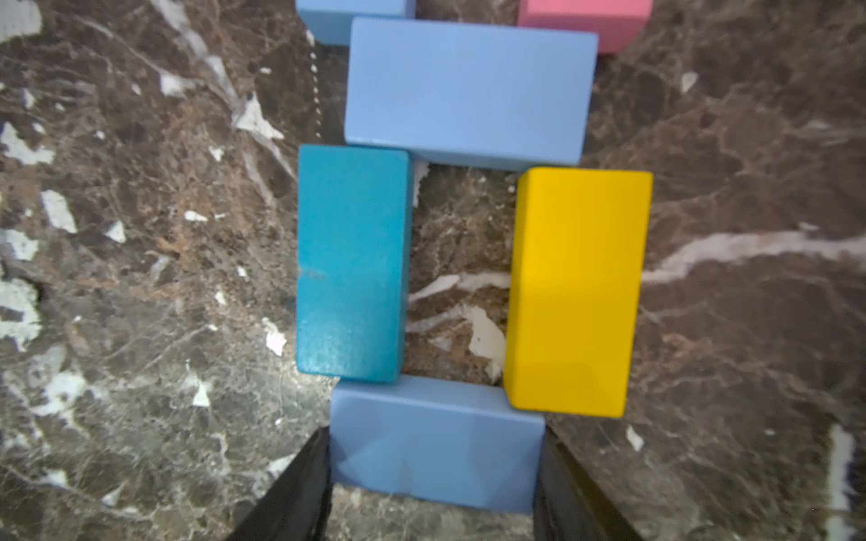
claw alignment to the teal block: 2 cm to the left and 5 cm up
